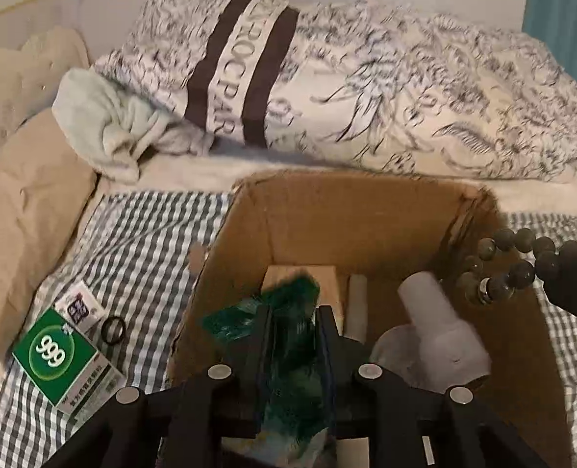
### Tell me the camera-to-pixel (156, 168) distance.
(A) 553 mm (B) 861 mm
A

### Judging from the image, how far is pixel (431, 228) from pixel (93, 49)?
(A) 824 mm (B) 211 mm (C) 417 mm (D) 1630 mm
D

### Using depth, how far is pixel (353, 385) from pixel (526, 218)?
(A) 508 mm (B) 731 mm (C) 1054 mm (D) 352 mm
A

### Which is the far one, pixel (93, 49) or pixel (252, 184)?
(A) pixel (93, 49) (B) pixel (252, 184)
A

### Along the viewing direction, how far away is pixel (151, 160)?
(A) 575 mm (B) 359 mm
A

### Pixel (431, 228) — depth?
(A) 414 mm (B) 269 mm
B

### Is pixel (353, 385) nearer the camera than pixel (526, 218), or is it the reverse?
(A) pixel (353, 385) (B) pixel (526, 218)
A

